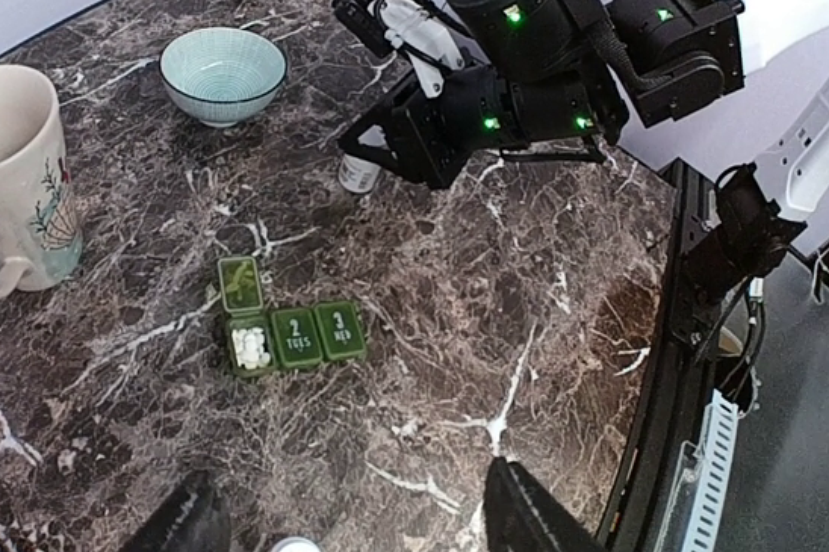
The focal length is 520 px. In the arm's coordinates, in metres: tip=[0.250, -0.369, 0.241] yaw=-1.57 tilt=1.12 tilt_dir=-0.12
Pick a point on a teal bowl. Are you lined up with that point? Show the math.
Teal bowl: pixel (223, 74)
Where the gripper would land if lowered vertically: (271, 542)
Offset right in the image ≈ -0.075 m
Offset up in the image ≈ 0.384 m
Image right, in the arm's axes = (cos(yaw), sin(yaw)) = (cos(-1.57), sin(-1.57)) = (0.001, -1.000)
Image up, in the arm's axes = (-sin(yaw), cos(yaw)) = (1.000, 0.001)
Move = offset right × image right + offset up × image up = -0.075 × (0.001, -1.000) + 0.384 × (1.000, 0.001) = (0.384, 0.075) m
New position = tip + move = (0.250, -0.369) + (0.384, 0.075) = (0.634, -0.294) m
Distance to move = √(0.384² + 0.075²) = 0.391 m
Lined up (within 0.02 m)? 0.391 ≥ 0.02, so no
